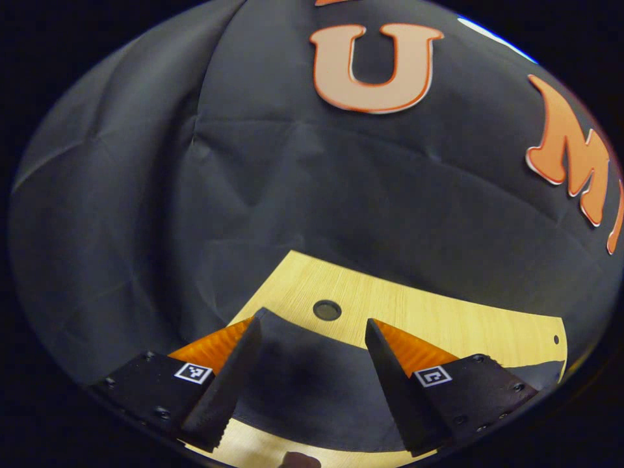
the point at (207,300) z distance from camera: 0.676 metres
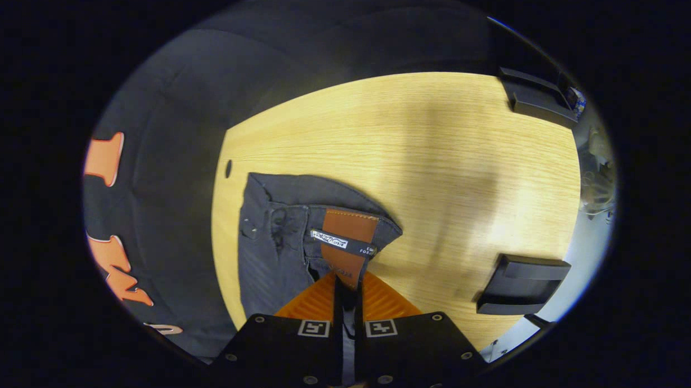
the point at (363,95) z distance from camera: 0.194 metres
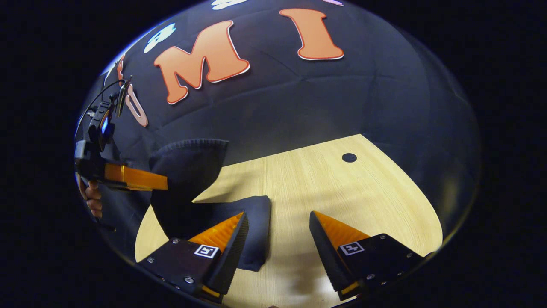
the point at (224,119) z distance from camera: 0.428 metres
